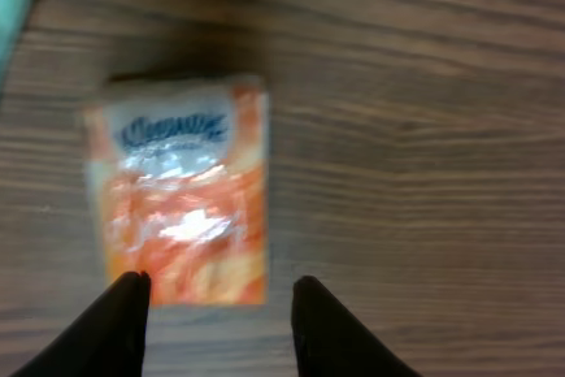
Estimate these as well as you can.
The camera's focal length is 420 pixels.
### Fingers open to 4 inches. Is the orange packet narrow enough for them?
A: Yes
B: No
A: Yes

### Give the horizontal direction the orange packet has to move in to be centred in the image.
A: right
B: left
A: right

